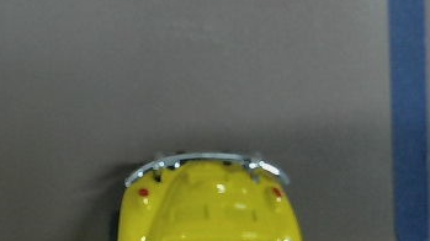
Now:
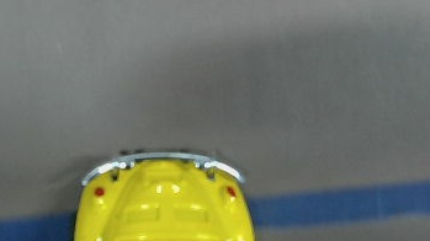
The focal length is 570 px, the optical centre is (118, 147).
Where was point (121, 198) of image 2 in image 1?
moved
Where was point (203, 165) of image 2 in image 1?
moved
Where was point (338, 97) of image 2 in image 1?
out of view
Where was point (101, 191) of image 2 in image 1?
moved
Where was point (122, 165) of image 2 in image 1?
moved
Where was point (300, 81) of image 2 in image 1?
out of view
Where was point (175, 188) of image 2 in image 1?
moved
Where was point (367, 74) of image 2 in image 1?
out of view
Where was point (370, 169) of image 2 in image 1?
out of view
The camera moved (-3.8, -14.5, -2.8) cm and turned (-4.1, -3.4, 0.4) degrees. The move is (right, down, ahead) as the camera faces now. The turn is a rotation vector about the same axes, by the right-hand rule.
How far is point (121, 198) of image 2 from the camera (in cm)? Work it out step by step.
Match in image 1: it moved, so can't triangulate
Depth ≈ 14.2 cm
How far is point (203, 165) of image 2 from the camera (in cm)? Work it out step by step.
Match in image 1: it moved, so can't triangulate
Depth ≈ 15.5 cm
